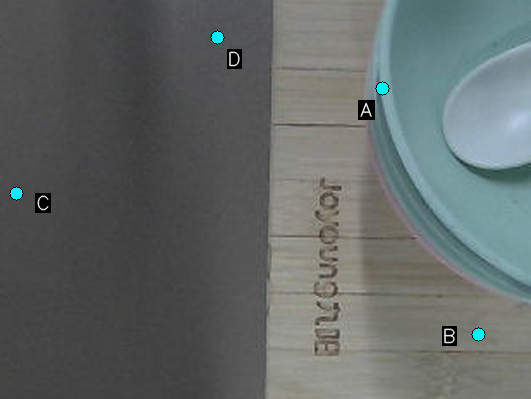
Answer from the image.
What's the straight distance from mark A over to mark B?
Estimated: 13.9 centimeters.
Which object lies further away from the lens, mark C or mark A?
Mark C, I'd say.
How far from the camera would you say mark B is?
About 31.4 centimeters.
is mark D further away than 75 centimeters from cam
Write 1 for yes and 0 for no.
0
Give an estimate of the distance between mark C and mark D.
I'd say 10.5 centimeters.
